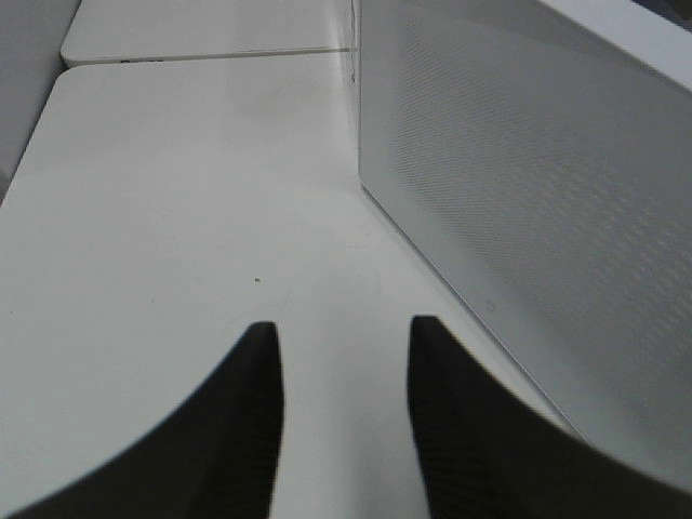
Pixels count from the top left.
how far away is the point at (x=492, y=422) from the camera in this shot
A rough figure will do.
Roughly 9 centimeters from the viewpoint.
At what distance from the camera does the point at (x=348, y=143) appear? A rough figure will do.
Its depth is about 55 centimeters.
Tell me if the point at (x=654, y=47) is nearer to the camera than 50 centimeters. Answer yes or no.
yes
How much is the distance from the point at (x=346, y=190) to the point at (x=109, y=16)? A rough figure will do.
Close to 45 centimeters.
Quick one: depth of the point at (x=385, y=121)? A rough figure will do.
Its depth is about 40 centimeters.
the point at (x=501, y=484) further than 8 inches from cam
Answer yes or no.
no
